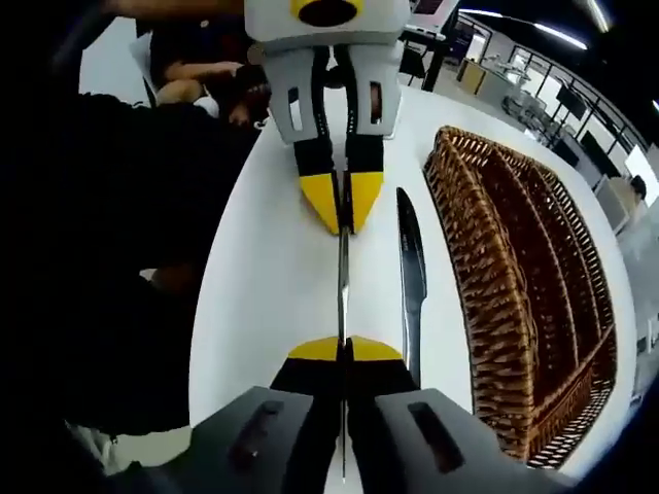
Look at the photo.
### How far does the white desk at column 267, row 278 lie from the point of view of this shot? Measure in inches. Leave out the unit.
5.4

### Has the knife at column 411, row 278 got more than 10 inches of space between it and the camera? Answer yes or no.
no

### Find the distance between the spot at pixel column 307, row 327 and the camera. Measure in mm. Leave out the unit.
124

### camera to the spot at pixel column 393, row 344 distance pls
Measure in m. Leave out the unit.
0.123

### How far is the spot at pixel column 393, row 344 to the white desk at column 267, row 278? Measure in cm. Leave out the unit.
9.3

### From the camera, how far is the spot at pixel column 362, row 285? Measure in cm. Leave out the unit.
14.2

